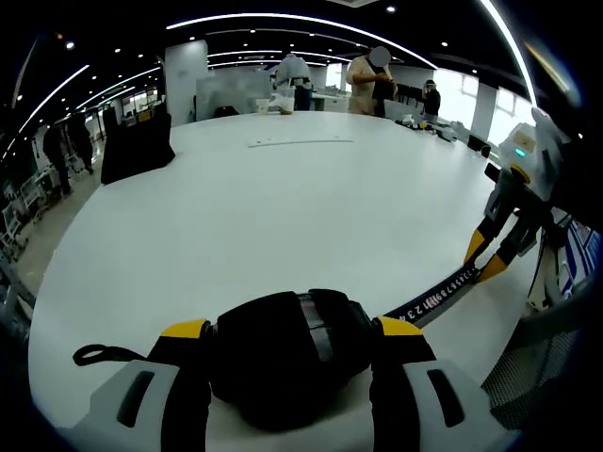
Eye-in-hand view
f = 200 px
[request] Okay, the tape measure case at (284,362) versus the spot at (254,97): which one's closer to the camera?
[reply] The tape measure case at (284,362).
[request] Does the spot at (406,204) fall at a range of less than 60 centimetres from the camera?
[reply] Yes.
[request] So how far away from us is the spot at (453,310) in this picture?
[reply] 14.6 centimetres.
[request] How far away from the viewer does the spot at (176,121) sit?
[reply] 354.8 centimetres.
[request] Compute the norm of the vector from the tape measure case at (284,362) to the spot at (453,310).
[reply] 19.5 centimetres.
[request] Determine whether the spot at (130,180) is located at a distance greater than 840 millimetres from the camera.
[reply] No.
